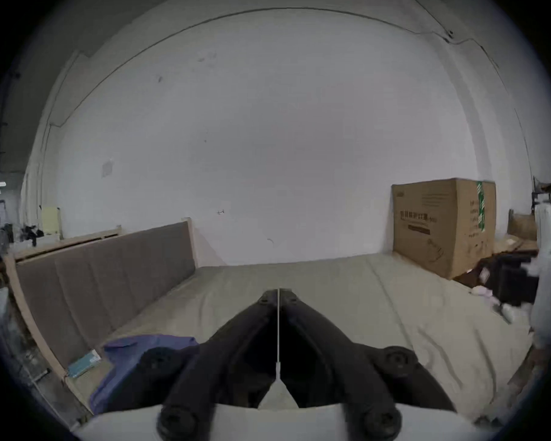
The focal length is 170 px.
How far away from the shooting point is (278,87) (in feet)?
3.379

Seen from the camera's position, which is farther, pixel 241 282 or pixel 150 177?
pixel 150 177

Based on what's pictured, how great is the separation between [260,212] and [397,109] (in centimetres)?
137.8

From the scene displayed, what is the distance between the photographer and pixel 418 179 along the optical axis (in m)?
1.021

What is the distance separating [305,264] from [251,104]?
118.7 cm

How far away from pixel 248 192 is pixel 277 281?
60.7 centimetres

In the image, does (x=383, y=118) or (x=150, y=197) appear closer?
(x=383, y=118)

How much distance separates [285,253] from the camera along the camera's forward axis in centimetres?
116.1

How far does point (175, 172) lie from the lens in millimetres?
1152

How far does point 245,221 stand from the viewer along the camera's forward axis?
45.57 inches

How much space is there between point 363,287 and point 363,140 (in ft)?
3.196

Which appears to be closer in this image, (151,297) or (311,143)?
(151,297)

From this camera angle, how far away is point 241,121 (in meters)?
1.081

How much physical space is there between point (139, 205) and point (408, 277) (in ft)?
6.493

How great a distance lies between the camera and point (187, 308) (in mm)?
630

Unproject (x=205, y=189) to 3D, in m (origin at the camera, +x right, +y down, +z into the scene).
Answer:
(-0.500, -0.221, 1.152)

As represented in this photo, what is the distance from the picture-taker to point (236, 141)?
3.612ft

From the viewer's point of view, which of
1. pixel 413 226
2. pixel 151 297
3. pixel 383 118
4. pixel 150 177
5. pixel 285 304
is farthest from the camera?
pixel 150 177

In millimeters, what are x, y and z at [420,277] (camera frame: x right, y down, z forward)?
(720, 287, 624)

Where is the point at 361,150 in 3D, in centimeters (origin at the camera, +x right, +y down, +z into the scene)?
(60.1, -49.4, 104.7)

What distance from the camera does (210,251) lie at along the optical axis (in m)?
1.198

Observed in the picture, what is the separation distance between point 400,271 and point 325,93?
1.286m

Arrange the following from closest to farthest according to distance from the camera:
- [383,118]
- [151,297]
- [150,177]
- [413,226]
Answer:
[151,297] → [413,226] → [383,118] → [150,177]
